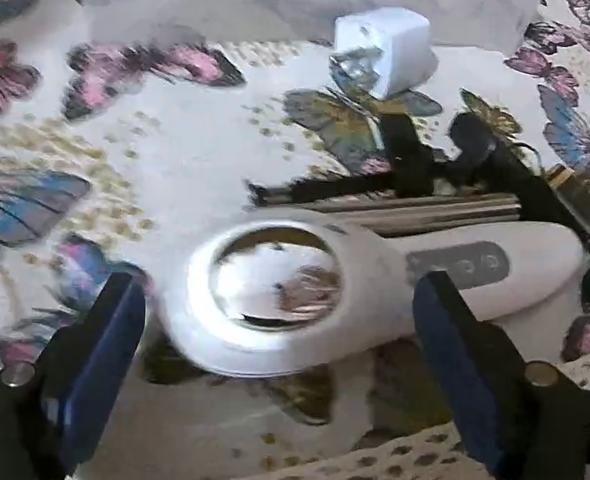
How much further from the lens than point (x=370, y=353) is point (x=543, y=190)?
Options: 1.8 cm | 3.1 cm
Answer:
3.1 cm
Estimate the distance from the camera to point (x=71, y=78).
Options: 17.5 cm | 9.9 cm
Answer:
17.5 cm
Can you tell me which is farther away, point (x=493, y=261) or point (x=210, y=255)?
Options: point (x=210, y=255) | point (x=493, y=261)
Answer:
point (x=493, y=261)
